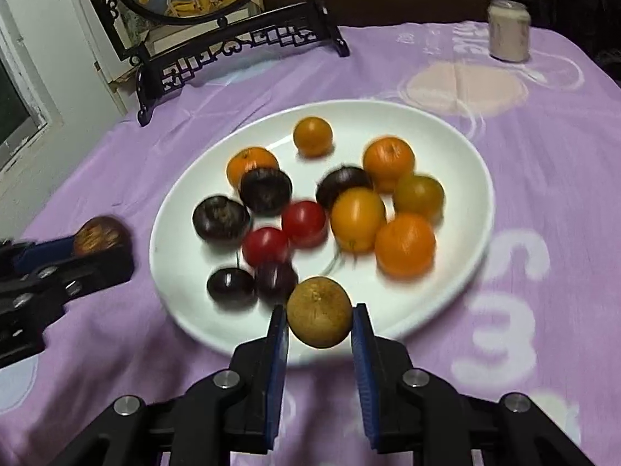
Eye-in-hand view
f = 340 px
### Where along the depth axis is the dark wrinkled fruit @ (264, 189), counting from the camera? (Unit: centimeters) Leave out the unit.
24.8

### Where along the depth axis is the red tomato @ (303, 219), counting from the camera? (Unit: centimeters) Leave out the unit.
22.3

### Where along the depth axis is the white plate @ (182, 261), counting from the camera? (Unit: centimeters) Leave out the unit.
24.0

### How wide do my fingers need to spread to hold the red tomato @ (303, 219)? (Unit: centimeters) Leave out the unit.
3.1

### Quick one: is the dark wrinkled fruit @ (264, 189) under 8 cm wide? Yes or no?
yes

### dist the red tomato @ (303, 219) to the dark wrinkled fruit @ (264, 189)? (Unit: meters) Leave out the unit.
0.046

